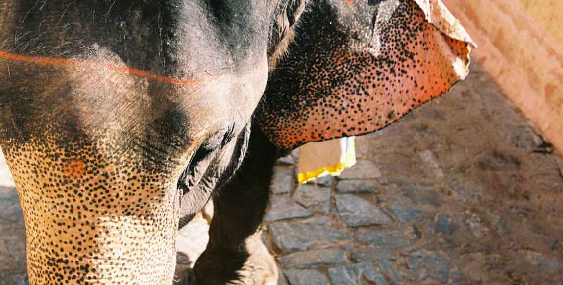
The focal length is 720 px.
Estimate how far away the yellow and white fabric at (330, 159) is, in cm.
223.6
